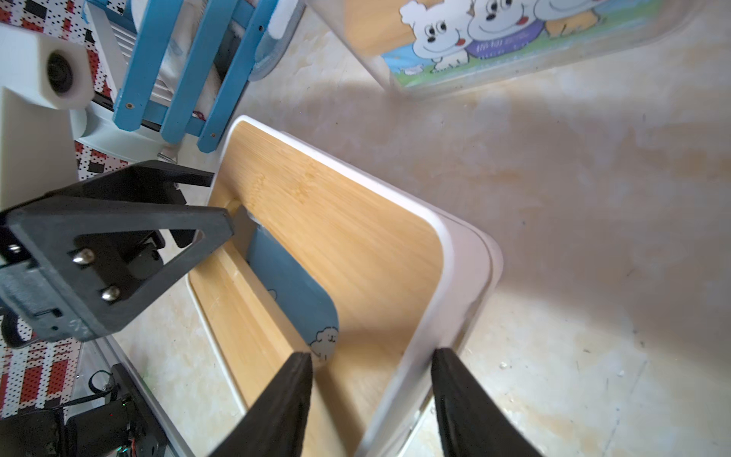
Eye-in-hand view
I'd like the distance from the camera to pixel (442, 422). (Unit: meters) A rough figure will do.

0.08

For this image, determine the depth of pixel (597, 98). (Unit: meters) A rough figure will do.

0.14

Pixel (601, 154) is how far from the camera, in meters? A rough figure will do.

0.14

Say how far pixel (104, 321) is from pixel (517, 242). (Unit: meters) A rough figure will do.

0.24

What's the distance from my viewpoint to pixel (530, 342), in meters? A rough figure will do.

0.15

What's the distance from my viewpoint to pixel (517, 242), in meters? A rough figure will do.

0.16

